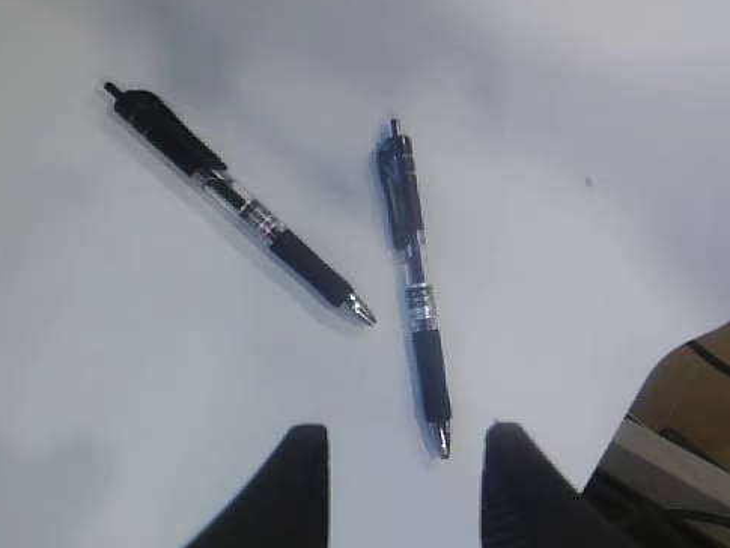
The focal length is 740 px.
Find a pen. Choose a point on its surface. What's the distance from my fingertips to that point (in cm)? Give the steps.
Where the fingertips would meet: pixel (408, 476), depth ≈ 12.0 cm
Pen: pixel (395, 157), depth ≈ 32.2 cm
Ahead = object depth - fingertip depth = 32.2 - 12.0 = 20.2 cm
Right of the fingertips ≈ -0.2 cm
Down from the fingertips ≈ -8.5 cm
Distance = √(ahead² + right² + down²) = √(20.2² + (-0.2)² + (-8.5)²) = 21.9 cm
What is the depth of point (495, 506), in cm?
10.6
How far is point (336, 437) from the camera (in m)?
0.309
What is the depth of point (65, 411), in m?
0.290
